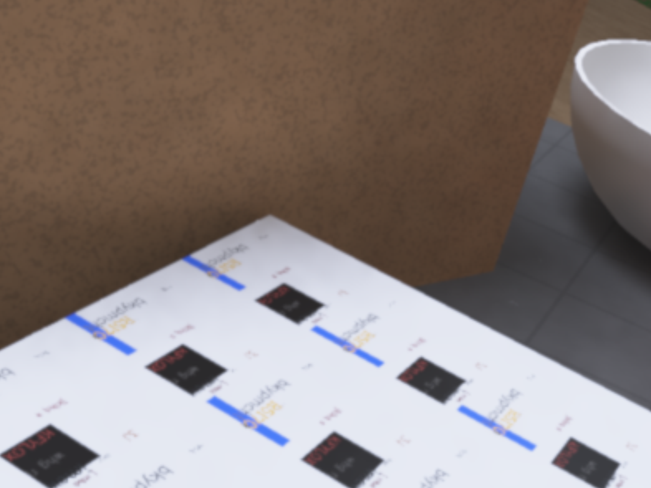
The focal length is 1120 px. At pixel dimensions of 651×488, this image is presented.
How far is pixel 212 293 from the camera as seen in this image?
34.8cm

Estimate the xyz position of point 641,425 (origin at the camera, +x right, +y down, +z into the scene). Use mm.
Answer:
(97, 56, 337)

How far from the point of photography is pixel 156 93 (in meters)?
0.352

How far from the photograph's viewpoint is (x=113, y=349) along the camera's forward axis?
312 mm

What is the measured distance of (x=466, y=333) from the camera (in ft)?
1.184

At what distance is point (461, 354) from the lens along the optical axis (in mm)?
349

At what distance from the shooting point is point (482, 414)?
0.324m

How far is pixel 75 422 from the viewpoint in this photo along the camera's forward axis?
283mm

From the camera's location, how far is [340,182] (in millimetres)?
420

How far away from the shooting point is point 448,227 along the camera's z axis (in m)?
0.473

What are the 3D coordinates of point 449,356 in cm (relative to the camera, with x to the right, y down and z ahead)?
(3.9, 3.5, 34.7)
